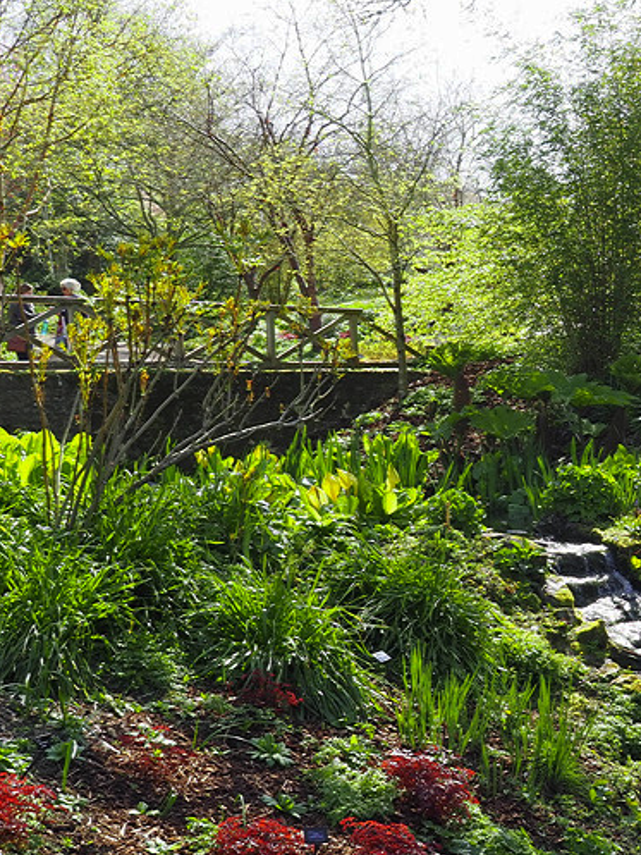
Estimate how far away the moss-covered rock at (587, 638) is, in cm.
646.9
